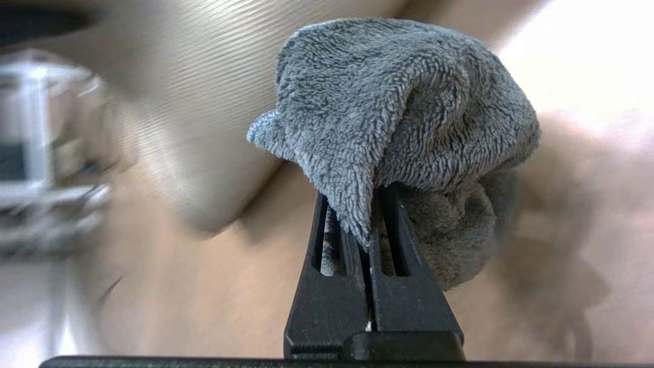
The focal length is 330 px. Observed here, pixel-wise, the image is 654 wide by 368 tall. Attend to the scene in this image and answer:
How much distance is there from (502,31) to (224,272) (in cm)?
45.6

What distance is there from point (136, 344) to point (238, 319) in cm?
51.2

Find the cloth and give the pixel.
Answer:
(399, 102)

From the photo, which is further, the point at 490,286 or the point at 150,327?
the point at 150,327

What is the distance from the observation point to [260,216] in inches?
17.08

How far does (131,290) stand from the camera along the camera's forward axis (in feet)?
2.772

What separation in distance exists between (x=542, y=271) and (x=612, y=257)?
0.133ft

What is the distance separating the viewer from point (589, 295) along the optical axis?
215mm

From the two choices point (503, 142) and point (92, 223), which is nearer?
point (503, 142)

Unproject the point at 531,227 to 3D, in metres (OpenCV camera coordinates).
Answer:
(0.144, 0.029, 0.231)

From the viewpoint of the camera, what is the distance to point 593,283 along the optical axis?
0.213 meters

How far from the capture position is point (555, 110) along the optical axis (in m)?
0.213

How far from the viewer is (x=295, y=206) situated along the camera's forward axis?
39.1 centimetres

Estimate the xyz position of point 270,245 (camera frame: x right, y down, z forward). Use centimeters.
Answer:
(-7.4, 7.6, 42.3)

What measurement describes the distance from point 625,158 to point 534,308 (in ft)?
0.384

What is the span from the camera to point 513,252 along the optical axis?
24.1 cm

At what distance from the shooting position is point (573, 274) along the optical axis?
21.9 centimetres

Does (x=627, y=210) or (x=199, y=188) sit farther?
(x=199, y=188)
